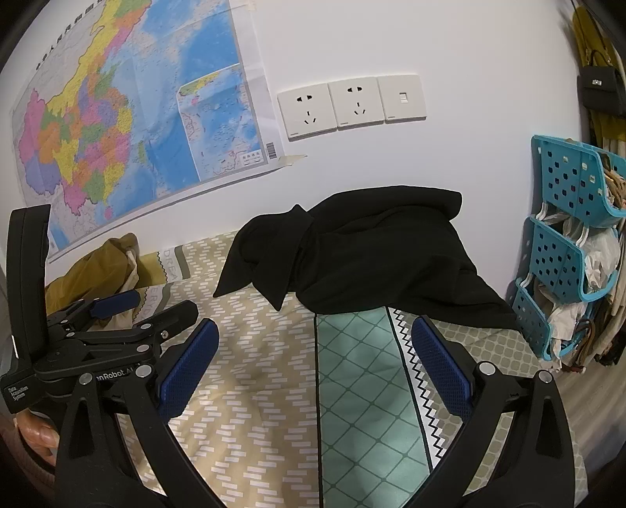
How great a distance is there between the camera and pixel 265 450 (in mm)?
125

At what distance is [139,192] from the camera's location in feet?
1.255

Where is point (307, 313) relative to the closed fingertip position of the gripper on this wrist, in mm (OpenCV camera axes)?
(-7, 25, 111)

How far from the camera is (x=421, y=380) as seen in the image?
0.154 metres

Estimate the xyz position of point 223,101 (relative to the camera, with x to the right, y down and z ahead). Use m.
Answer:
(-0.146, -0.247, 0.314)

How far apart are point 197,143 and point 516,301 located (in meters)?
0.940

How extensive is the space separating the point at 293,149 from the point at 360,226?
0.175 m

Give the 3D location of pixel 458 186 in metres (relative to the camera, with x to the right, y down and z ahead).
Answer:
(0.284, -0.131, 0.399)

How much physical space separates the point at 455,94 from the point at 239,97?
0.390 m

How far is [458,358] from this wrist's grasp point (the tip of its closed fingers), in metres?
0.079

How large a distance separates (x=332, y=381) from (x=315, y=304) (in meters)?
0.086

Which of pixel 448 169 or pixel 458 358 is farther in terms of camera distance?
pixel 448 169

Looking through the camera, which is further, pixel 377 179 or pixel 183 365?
pixel 377 179

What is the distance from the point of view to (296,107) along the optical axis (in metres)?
0.337

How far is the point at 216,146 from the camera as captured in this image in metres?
0.353

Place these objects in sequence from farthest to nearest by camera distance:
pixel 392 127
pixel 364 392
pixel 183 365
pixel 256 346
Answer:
pixel 392 127 > pixel 256 346 > pixel 364 392 > pixel 183 365

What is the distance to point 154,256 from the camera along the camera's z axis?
445mm

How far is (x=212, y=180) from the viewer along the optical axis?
38.3cm

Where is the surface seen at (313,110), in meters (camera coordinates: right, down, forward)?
(-0.001, -0.232, 0.342)

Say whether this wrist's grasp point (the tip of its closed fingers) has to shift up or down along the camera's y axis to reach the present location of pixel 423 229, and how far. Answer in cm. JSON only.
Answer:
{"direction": "up", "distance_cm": 6.6}

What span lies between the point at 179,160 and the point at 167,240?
17.7 centimetres

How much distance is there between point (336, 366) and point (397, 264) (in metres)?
0.112

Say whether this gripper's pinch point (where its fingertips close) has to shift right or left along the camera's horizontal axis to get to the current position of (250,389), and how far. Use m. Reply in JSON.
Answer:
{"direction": "left", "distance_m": 0.053}

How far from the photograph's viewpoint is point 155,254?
444 mm

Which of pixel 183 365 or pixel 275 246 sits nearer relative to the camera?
pixel 183 365

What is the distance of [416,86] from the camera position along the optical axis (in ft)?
1.053

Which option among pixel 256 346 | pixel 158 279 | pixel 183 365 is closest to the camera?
pixel 183 365
